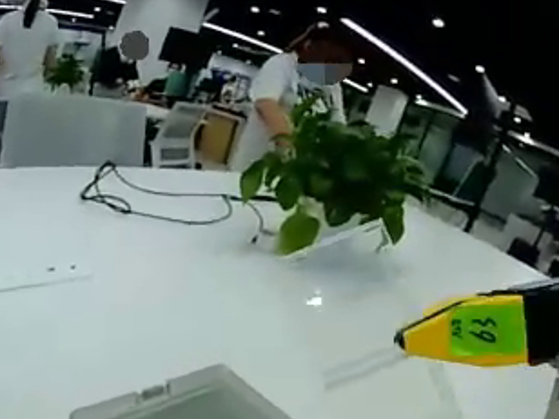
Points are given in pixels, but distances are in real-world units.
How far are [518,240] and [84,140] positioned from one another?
16.382 ft

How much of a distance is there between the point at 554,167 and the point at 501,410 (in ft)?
17.607

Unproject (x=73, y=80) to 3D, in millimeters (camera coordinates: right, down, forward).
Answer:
(-1631, -1076, 2590)

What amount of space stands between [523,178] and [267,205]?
4.889m

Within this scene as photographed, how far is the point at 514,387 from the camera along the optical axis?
466mm

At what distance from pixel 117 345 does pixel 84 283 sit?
0.136m

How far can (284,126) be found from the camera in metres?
1.364

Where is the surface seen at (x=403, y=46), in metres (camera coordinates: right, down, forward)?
(1.606, -2.364, 4.844)

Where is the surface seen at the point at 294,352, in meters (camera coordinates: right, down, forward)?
(0.016, 0.173, 0.442)

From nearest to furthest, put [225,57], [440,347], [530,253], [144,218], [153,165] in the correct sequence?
[440,347] → [144,218] → [153,165] → [530,253] → [225,57]

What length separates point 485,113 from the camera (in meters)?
1.814

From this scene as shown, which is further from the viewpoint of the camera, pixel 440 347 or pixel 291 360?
pixel 291 360

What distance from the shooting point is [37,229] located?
56.7 cm

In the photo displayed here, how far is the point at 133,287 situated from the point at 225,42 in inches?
229.00

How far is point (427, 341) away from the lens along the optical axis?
126 mm

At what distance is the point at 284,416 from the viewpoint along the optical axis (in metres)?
0.285

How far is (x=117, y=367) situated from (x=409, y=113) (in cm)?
547.7

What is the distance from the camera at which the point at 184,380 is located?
0.307 m

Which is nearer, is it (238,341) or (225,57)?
(238,341)

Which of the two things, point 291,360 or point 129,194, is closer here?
point 291,360

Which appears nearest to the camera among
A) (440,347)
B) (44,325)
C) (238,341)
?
(440,347)

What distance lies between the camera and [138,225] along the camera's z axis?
27.23 inches

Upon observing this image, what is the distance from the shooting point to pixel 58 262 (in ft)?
1.612
